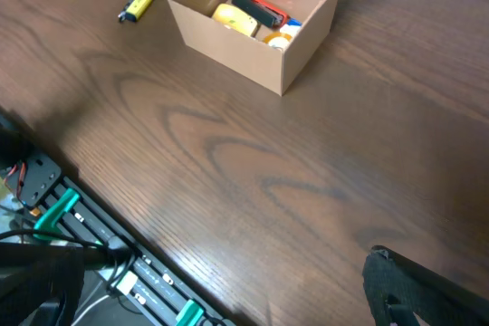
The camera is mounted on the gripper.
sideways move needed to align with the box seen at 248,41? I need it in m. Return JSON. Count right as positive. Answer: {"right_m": 0.036}
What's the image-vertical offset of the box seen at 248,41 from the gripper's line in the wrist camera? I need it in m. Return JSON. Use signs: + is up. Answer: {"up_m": 0.055}
